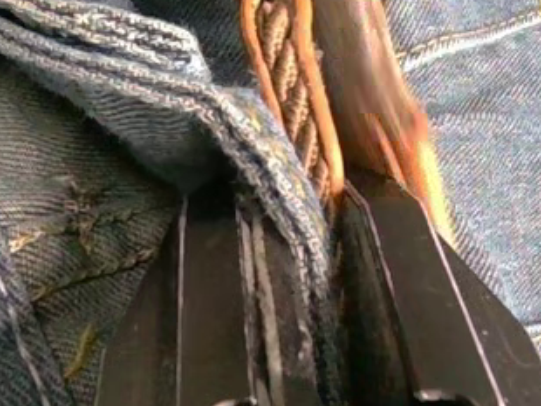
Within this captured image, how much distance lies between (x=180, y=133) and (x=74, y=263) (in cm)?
3.6

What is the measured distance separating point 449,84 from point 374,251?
8.8 cm

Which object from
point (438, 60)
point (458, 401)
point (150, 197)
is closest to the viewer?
point (458, 401)

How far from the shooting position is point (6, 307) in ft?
0.299

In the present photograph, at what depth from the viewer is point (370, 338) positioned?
66 millimetres

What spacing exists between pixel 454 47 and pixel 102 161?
8.4cm

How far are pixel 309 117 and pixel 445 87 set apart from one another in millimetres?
75

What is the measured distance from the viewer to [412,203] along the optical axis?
7.5cm

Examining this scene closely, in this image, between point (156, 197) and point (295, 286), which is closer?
point (295, 286)

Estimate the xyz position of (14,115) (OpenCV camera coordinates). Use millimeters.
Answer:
(-40, -14, 104)

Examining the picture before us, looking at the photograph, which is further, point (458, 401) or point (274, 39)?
point (274, 39)

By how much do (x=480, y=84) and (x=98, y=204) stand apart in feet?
0.296

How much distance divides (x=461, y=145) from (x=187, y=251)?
9.1 cm

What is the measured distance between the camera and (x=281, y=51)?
0.082 meters

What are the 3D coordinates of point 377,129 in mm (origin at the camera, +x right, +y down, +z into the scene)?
(13, -9, 85)

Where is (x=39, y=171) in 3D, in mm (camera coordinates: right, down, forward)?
(-35, -5, 102)

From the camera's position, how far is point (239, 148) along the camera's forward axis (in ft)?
0.228

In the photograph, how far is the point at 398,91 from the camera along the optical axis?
88 mm

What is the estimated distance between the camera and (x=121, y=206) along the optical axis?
10.6 centimetres

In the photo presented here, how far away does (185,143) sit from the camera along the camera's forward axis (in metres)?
0.075

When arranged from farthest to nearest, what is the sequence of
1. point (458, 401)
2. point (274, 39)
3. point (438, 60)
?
point (438, 60) > point (274, 39) > point (458, 401)

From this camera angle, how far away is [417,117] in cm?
8.9
